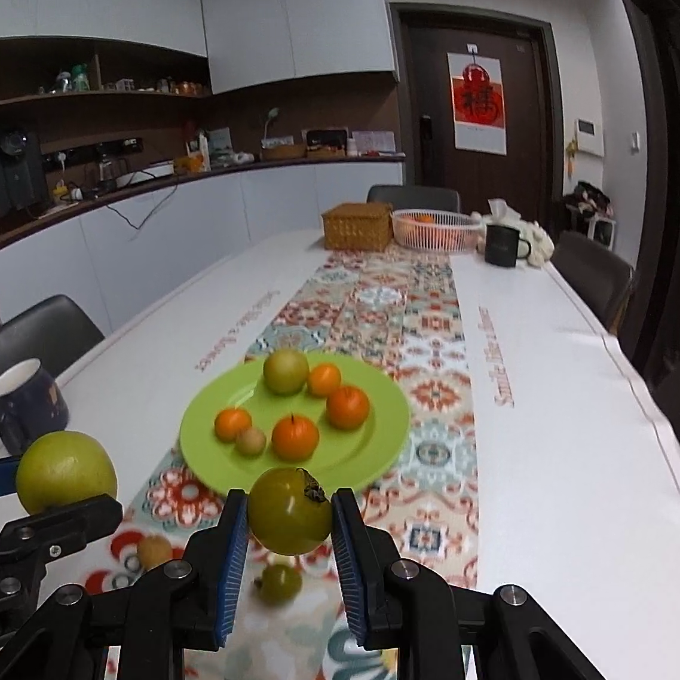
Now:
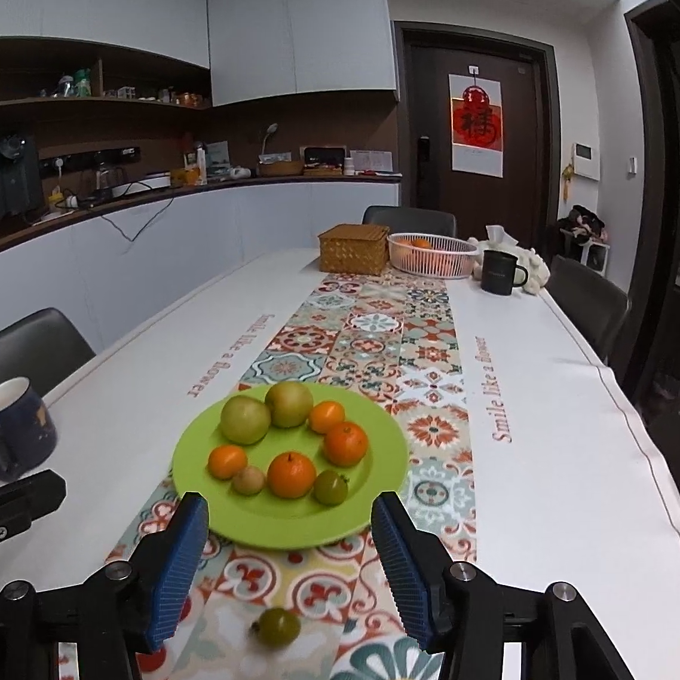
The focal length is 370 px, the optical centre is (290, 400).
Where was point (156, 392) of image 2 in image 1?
[164, 369]
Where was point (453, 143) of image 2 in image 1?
[455, 121]
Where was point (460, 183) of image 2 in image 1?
[463, 160]
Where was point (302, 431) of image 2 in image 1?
[303, 395]
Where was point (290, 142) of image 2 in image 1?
[291, 126]
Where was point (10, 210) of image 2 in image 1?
[15, 204]
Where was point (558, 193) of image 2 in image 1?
[562, 169]
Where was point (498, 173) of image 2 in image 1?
[501, 150]
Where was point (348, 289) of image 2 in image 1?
[352, 265]
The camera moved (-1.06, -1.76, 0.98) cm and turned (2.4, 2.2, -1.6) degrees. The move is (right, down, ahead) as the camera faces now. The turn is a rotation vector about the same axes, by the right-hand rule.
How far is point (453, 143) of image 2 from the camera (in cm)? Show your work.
Same point in image 1: (455, 121)
Lens distortion: too large to triangulate
Depth ≈ 166.2 cm
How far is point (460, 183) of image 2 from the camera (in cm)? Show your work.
Same point in image 1: (463, 160)
Lens distortion: too large to triangulate
Depth ≈ 179.5 cm
